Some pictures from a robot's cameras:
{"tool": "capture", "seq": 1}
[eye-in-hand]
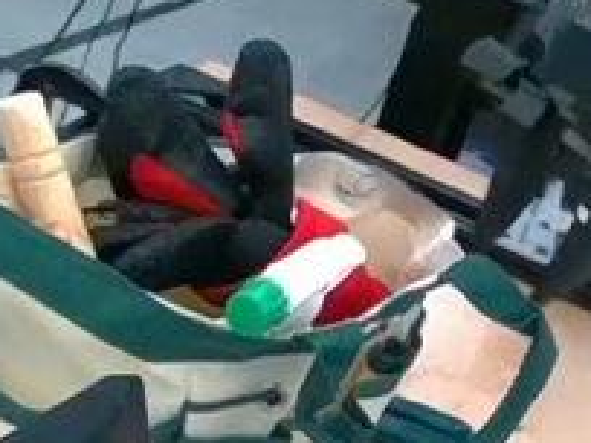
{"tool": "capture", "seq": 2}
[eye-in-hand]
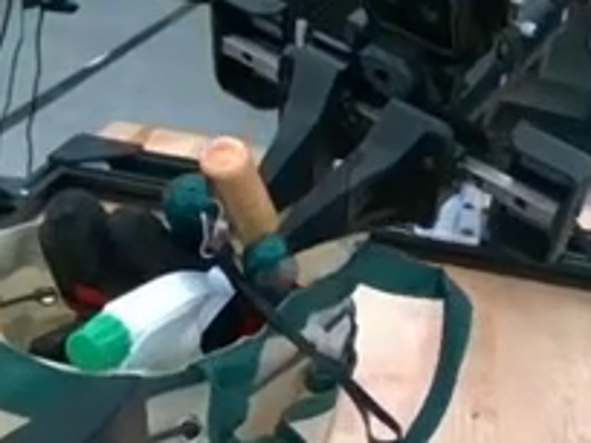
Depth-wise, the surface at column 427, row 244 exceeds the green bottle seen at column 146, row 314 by 40.8 cm.
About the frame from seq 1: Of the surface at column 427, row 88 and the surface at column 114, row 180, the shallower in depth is the surface at column 114, row 180.
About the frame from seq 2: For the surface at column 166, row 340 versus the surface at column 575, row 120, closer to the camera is the surface at column 166, row 340.
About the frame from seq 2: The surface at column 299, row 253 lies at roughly 34.7 cm from the camera.
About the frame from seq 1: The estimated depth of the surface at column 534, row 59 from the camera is 47.2 cm.
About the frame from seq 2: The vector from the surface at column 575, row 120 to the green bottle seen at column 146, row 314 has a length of 43.3 cm.
